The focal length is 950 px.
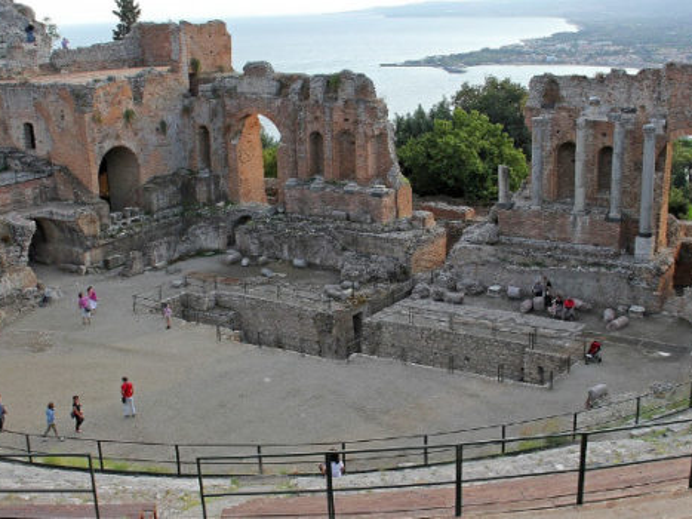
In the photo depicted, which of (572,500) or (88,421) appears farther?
(88,421)

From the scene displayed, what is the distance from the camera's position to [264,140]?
5889cm

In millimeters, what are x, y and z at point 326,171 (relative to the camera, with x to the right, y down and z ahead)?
(-608, -2782, 30092)

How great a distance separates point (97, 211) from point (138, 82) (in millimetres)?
4592

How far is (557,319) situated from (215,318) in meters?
9.07

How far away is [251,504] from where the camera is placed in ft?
39.3

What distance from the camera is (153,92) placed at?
31501 millimetres

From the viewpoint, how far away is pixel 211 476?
14152 millimetres

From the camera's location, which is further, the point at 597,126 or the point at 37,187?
the point at 37,187

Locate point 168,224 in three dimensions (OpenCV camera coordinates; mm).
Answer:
(-5824, -1141, 31236)

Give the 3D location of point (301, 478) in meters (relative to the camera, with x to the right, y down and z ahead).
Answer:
(-0.68, 3.34, 14.58)

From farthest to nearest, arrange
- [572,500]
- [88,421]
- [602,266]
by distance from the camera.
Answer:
[602,266], [88,421], [572,500]

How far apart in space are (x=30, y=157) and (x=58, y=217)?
3.24 m

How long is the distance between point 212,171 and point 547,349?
50.8ft

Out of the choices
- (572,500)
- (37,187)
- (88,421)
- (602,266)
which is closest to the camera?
(572,500)

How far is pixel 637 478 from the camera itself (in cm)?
1101

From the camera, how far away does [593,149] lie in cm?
2484

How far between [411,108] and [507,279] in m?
47.5

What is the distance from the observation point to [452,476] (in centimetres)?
1359

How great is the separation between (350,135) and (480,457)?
16907mm

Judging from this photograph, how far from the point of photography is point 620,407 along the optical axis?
1714 centimetres

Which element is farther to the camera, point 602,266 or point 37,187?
point 37,187

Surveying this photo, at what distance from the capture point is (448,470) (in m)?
14.1
